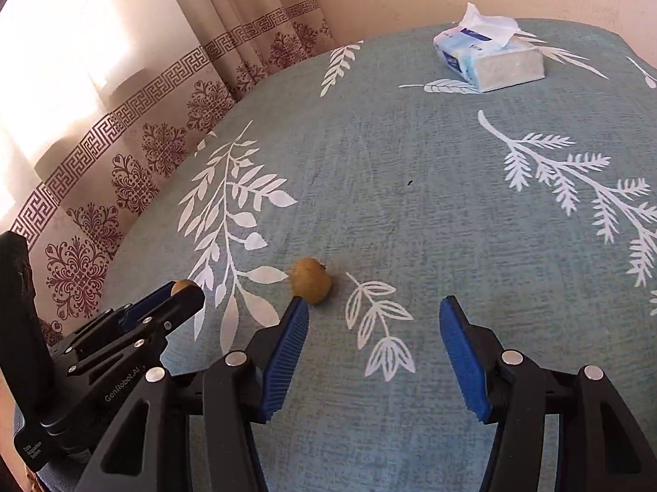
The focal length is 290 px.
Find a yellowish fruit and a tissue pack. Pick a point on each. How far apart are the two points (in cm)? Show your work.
Yellowish fruit: at (310, 281), depth ≈ 17.0 cm
Tissue pack: at (488, 63), depth ≈ 24.3 cm
Difference across the image ≈ 25.6 cm
Depth difference = 24.3 − 17.0 = 7.3 cm
Straight-line distance = √(difference across the image² + depth difference²) = √(25.6² + 7.3²) = 26.6 cm
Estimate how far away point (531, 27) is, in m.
0.33
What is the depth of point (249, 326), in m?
0.19
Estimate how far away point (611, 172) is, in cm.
15.9
